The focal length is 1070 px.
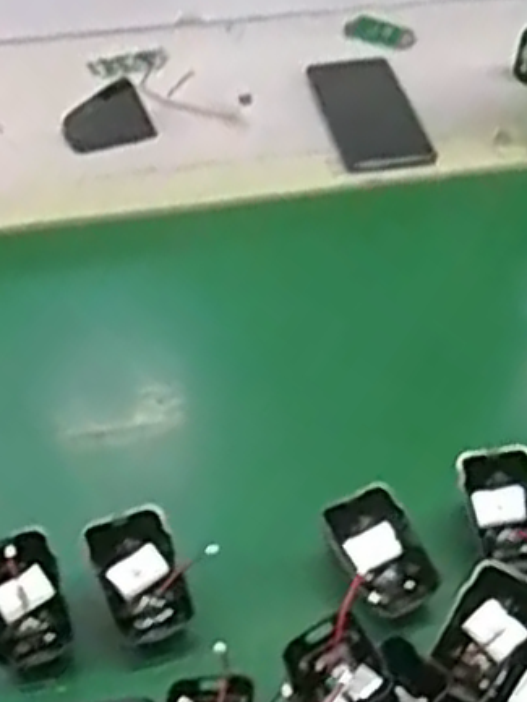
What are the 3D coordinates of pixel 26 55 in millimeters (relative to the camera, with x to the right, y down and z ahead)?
(-206, -254, 1022)

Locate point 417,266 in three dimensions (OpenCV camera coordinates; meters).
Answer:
(0.109, -0.058, 0.766)

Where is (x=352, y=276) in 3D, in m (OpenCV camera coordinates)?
(0.064, -0.051, 0.775)

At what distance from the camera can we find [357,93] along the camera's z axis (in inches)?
37.47

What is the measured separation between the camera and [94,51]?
1028 millimetres

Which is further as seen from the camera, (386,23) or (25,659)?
(386,23)

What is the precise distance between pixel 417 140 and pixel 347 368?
0.228 metres

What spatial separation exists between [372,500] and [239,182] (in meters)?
0.373

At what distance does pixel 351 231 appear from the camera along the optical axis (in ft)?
2.551

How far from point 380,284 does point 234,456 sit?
16.1cm

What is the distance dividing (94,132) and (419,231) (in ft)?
0.946

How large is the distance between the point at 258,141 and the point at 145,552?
43.2 centimetres

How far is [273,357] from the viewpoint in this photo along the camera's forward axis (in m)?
0.784

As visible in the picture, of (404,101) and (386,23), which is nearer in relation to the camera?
(404,101)

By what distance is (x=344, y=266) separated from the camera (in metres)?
0.777

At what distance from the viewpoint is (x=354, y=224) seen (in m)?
0.778

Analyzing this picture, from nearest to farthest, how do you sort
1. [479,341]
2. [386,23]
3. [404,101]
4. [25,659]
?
[25,659], [479,341], [404,101], [386,23]

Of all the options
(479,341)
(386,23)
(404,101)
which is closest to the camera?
(479,341)

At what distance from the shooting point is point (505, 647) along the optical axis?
0.488 metres

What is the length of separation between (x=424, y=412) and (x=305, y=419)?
86 millimetres

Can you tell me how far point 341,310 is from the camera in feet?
2.544

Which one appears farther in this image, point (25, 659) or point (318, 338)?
point (318, 338)

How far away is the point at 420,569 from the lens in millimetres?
554
